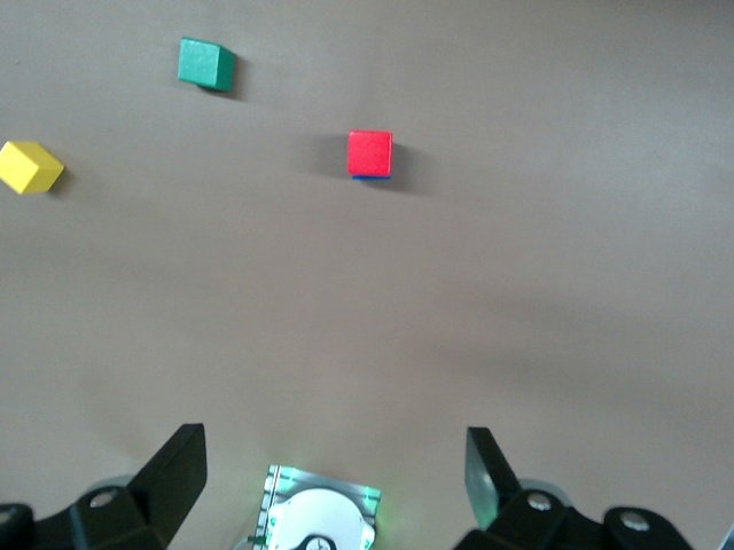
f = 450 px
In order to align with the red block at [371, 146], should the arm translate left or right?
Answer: right
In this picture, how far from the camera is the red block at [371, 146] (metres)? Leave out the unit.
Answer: 0.534
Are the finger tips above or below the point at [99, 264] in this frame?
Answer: below
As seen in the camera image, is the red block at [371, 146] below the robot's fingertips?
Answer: no
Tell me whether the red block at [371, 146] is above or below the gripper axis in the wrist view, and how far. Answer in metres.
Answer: up: 0.173
